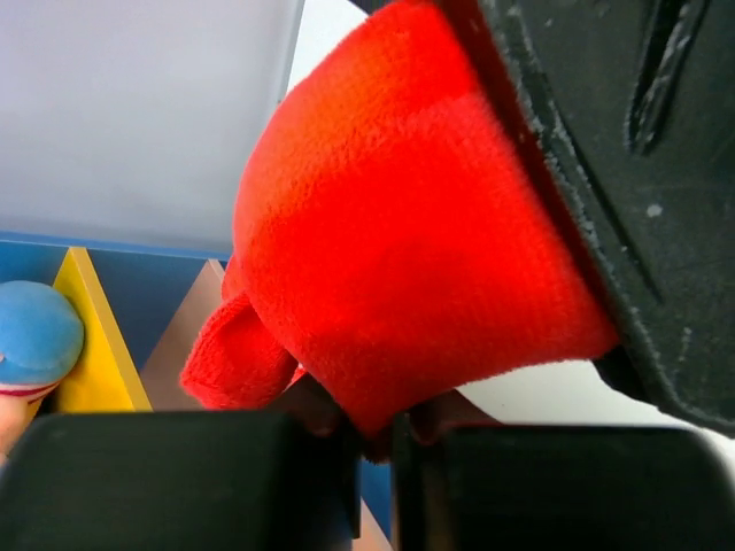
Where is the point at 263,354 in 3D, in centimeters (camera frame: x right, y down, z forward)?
(-2.5, 1.8, 10.4)

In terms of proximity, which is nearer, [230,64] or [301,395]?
[301,395]

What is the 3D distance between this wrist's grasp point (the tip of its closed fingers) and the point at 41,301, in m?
0.30

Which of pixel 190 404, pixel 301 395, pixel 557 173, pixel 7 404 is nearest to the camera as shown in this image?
pixel 557 173

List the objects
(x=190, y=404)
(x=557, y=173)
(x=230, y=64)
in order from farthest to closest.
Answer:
1. (x=230, y=64)
2. (x=190, y=404)
3. (x=557, y=173)

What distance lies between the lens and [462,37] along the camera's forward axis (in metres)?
0.06

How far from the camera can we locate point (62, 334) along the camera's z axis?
32.6cm

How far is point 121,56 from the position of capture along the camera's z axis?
48.5 cm

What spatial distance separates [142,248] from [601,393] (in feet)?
1.44

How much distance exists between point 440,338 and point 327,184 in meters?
0.03

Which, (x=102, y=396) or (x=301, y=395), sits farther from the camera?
(x=102, y=396)

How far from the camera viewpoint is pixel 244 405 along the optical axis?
10.4cm

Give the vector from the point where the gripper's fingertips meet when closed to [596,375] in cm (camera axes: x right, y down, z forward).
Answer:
(19.2, 6.7, 23.6)

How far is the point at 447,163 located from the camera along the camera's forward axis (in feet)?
0.20

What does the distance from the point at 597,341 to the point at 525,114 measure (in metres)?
0.03

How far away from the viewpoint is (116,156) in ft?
1.67

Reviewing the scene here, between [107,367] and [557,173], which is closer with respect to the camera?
[557,173]

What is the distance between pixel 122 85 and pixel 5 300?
0.29 m

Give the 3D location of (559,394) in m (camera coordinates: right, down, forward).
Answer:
(0.168, 0.106, 0.401)

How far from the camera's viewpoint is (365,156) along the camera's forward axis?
0.204 ft

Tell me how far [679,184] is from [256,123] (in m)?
0.66

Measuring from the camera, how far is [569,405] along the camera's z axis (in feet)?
1.30

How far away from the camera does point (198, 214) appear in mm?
608

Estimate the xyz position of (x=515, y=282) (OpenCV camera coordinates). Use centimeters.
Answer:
(2.0, 0.1, 6.2)

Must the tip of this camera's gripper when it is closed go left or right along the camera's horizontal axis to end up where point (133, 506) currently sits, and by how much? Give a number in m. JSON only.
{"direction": "left", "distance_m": 0.017}

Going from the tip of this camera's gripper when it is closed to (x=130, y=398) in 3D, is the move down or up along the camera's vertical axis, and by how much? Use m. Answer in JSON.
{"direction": "down", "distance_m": 0.065}

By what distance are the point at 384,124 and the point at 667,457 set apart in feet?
0.16
